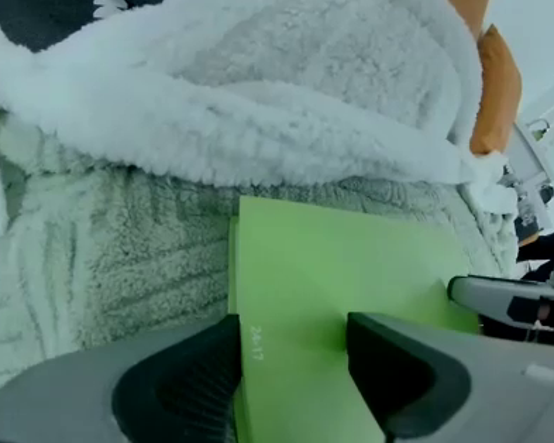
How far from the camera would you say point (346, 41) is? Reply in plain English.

Roughly 112 mm.

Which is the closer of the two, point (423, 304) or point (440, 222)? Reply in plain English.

Going with point (423, 304).

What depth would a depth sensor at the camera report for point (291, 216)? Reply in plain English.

Approximately 109 mm.

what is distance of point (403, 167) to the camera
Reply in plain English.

174 mm.

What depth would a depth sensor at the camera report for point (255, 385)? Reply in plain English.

It's roughly 80 mm from the lens.

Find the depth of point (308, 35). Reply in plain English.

I'd say 105 mm.

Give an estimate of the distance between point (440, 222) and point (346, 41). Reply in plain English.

Straight line: 290 mm.

